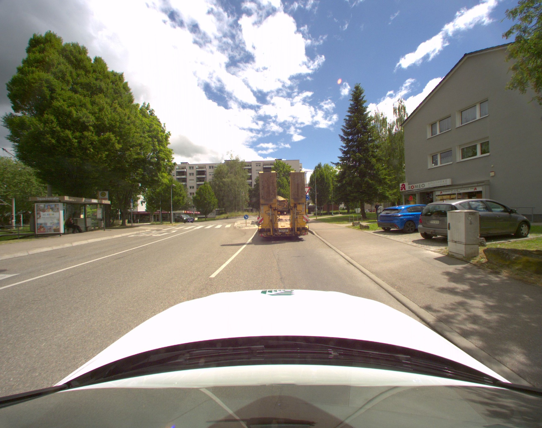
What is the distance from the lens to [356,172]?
2361 cm

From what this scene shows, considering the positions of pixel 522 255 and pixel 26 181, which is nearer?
pixel 522 255

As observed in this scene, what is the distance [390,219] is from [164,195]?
31665 mm

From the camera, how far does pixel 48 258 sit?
23.2 feet

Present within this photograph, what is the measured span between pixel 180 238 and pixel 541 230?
1720cm

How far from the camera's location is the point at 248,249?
27.1 ft

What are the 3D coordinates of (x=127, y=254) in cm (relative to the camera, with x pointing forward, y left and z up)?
(745, 541, -153)

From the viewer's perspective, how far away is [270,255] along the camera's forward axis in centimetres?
700

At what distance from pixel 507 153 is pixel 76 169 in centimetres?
3151

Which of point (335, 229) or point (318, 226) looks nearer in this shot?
point (335, 229)

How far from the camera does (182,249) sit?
854 centimetres

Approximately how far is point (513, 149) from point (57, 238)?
2837 cm

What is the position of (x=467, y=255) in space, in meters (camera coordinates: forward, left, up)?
(5.24, -4.99, -1.08)

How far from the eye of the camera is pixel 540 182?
12.0 metres

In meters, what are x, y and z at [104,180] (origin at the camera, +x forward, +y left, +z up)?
(17.23, 14.46, 2.72)

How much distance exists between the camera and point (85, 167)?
13.8 meters

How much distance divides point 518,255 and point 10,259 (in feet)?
47.7

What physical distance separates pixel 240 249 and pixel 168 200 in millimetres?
25667

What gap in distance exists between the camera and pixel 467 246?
524 centimetres

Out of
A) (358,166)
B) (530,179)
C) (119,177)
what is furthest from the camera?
(358,166)

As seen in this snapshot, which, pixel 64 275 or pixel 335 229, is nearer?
pixel 64 275

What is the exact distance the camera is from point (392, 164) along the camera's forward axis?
27303mm

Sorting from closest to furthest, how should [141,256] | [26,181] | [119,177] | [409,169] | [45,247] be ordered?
1. [141,256]
2. [45,247]
3. [119,177]
4. [409,169]
5. [26,181]
